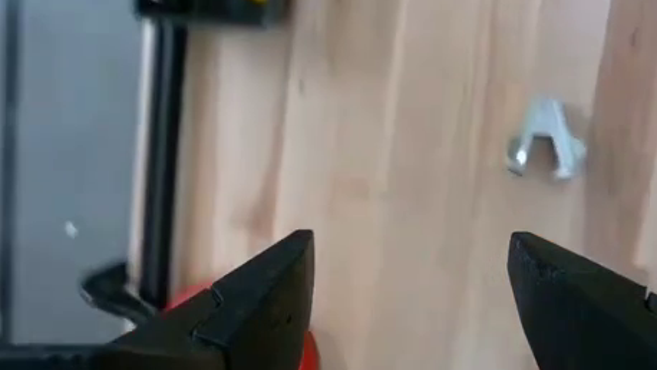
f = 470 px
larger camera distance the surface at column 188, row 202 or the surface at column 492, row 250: The surface at column 188, row 202.
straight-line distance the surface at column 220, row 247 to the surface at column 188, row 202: 0.05 meters.
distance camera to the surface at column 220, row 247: 0.41 meters.
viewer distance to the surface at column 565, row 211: 0.31 meters.
